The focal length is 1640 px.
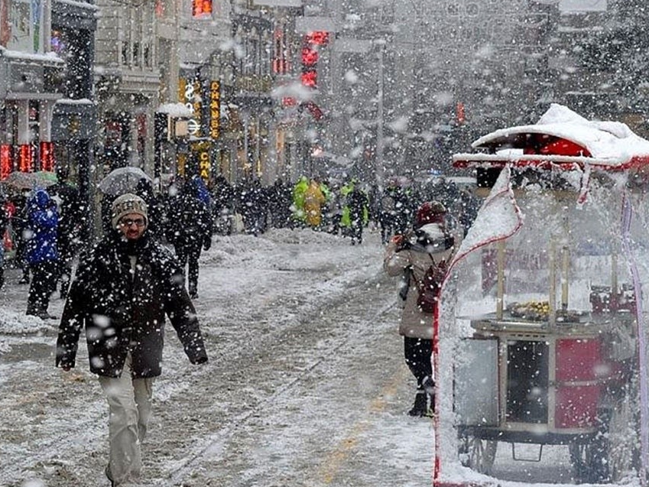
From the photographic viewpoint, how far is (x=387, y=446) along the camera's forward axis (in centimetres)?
1114

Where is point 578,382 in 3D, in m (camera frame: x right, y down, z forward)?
(1.48, 0.81, 9.63)

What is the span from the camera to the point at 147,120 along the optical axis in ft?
161

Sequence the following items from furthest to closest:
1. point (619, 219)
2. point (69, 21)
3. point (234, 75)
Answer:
point (234, 75)
point (69, 21)
point (619, 219)

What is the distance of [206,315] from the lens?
20554mm

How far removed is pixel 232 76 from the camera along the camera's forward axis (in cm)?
6218

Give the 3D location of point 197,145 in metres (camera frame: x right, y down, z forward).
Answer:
(-4.03, -3.11, 52.14)

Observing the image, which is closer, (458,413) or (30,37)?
(458,413)

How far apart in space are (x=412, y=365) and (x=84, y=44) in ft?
104

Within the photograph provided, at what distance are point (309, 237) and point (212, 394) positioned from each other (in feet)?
88.3

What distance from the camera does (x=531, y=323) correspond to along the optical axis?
386 inches

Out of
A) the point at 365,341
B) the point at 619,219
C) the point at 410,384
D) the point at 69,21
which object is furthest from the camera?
the point at 69,21

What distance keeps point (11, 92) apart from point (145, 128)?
14998mm

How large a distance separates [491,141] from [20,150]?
27.9 meters

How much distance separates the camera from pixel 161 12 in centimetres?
5075

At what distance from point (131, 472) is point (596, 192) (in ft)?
10.2

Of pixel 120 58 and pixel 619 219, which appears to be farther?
pixel 120 58

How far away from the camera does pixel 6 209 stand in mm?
24650

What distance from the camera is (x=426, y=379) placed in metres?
12.6

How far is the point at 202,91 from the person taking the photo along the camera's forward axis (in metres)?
53.5

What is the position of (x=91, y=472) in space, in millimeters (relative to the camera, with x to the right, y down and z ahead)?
(-1431, 1403, 10055)

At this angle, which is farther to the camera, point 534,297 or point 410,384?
point 410,384

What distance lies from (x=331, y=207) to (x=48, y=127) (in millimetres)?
11154
